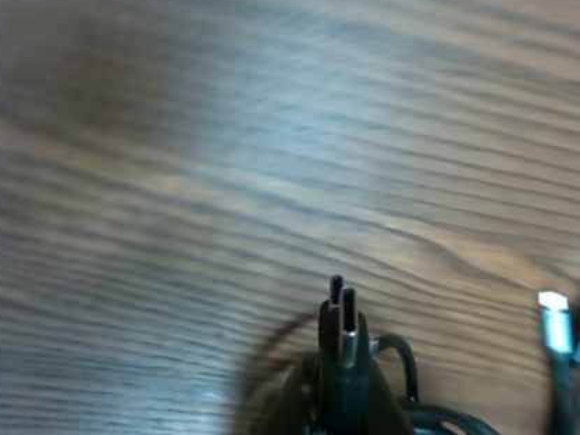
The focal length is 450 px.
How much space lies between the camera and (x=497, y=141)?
177 mm

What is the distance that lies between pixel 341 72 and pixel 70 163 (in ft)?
0.30

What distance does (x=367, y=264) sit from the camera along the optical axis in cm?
17.4

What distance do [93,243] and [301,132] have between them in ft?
0.25

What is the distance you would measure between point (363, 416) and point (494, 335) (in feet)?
0.51

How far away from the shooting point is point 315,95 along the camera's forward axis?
6.21 inches

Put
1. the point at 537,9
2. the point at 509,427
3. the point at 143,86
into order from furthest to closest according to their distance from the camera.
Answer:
1. the point at 509,427
2. the point at 537,9
3. the point at 143,86

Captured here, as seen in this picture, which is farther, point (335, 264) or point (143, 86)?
point (335, 264)

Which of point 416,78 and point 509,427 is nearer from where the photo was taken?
point 416,78

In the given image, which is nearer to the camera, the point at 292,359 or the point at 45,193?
the point at 45,193

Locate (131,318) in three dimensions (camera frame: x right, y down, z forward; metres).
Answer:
(-0.052, 0.034, 0.159)

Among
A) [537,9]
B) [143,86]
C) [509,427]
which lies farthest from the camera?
[509,427]

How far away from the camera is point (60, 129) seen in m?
0.14

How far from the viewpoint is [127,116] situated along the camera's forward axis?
0.481 feet

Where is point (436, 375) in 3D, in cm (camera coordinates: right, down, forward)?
(6.4, 7.0, 19.2)

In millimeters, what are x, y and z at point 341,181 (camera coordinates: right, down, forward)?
(19, -13, 166)

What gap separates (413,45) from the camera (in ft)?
0.53

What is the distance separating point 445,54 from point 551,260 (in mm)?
107

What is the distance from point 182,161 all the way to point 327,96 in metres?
0.05

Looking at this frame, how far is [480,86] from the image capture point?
0.17 metres

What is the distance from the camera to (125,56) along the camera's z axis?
0.14 m

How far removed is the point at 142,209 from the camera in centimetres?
15.3

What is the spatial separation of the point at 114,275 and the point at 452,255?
0.13m
